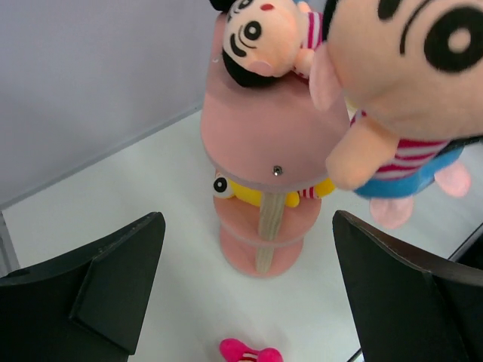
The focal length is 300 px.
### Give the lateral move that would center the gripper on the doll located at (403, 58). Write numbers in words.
Fifty-eight millimetres right.

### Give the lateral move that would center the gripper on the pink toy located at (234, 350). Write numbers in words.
Twenty millimetres left.

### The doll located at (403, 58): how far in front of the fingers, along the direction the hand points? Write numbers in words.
Twenty-four millimetres.

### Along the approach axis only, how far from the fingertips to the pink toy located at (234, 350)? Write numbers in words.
Seventeen millimetres.

